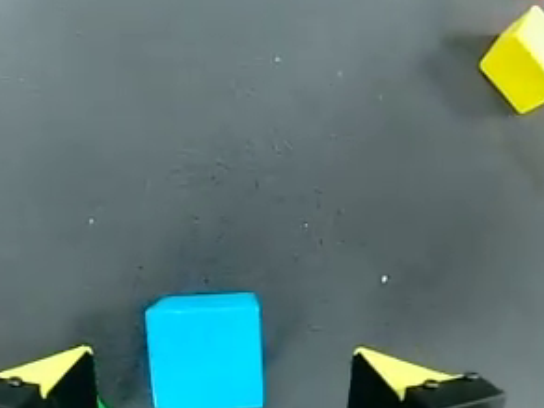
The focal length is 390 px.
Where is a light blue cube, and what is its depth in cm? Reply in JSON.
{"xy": [200, 336], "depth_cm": 9.8}
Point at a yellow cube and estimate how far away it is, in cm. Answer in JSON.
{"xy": [528, 62], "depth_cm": 11.0}
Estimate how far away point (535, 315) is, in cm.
12.1
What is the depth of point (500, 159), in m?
0.130
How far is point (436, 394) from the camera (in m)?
0.067
